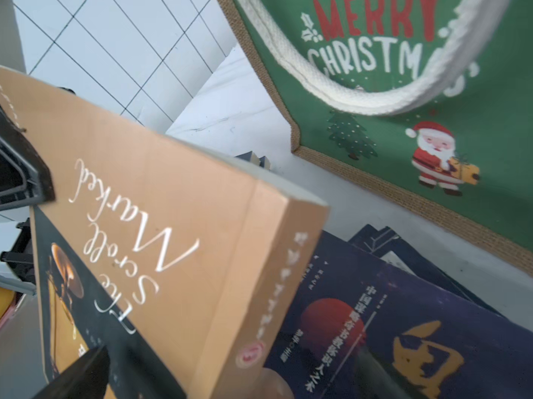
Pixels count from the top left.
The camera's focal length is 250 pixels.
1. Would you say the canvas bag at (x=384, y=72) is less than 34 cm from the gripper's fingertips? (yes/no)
yes
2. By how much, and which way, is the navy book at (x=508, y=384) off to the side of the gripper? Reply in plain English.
Measured sideways from the fingers, the position of the navy book at (x=508, y=384) is 4.1 in right.
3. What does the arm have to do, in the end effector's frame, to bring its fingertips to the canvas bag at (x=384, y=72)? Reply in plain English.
The hand-frame displacement from the fingertips to the canvas bag at (x=384, y=72) is 3.7 in right, 3.7 in up and 4.6 in forward.
